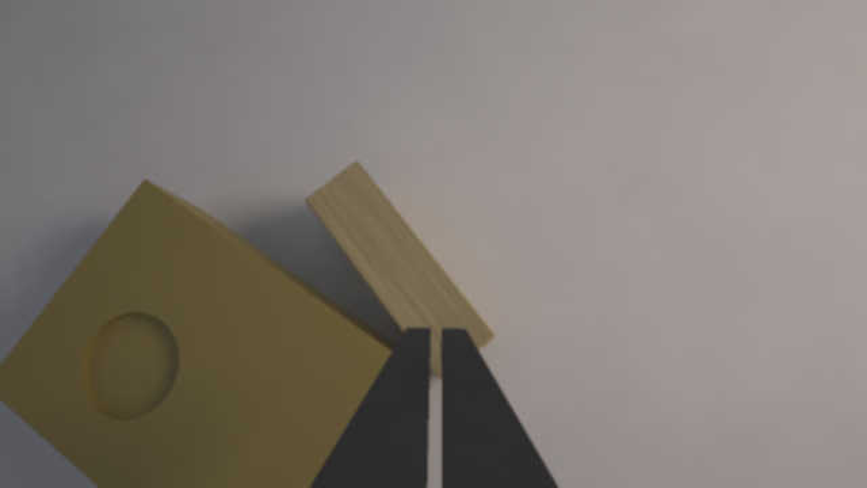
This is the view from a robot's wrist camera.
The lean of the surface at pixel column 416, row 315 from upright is 90 deg.
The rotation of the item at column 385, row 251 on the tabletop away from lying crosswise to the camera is 52 deg.
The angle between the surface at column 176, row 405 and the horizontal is 0 deg.
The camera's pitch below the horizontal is 76 deg.
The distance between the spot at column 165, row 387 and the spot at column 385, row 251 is 12 centimetres.
